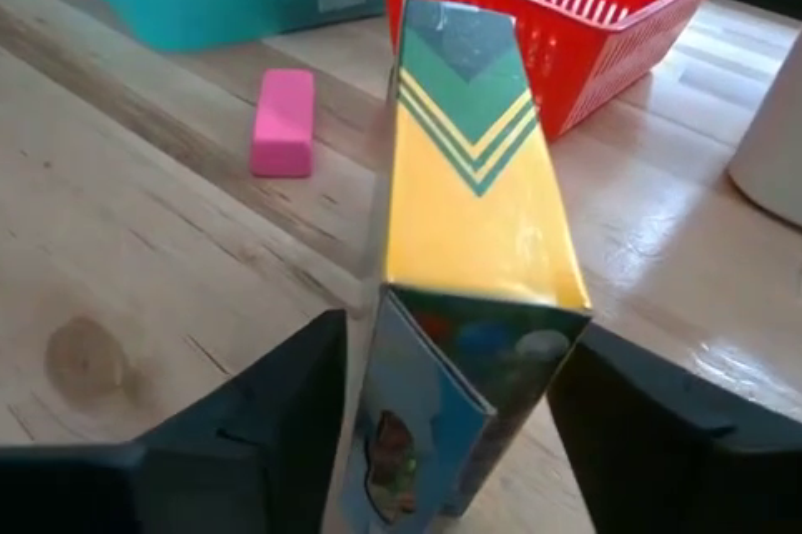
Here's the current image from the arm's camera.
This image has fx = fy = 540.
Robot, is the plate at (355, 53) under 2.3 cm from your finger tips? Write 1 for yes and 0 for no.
not in frame
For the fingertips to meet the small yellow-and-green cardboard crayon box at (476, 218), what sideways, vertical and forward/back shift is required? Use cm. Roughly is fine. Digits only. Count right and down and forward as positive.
[0, -3, -2]
